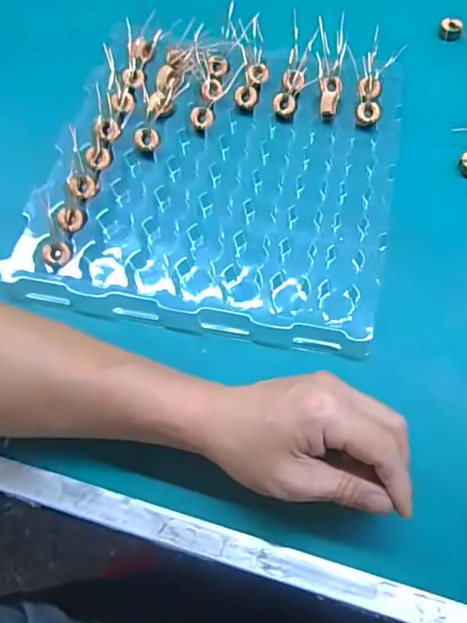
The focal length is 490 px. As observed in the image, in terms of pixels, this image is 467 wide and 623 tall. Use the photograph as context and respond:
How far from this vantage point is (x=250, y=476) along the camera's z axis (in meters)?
0.287

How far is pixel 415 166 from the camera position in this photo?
16.38 inches

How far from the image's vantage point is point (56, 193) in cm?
43.6

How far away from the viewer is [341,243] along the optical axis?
1.282 feet

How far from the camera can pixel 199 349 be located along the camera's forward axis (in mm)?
384

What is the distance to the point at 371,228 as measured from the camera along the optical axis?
0.385 meters

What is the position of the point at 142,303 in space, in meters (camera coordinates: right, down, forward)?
(-0.062, -0.007, 0.387)

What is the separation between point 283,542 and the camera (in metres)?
0.320

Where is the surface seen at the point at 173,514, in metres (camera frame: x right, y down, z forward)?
(-0.034, 0.131, 0.334)

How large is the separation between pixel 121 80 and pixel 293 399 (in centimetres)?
34.5

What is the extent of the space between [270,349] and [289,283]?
0.177 ft

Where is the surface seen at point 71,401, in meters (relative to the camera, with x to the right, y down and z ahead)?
(-0.093, 0.054, 0.321)

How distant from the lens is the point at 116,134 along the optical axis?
1.471 ft

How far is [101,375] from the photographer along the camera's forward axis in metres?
0.325
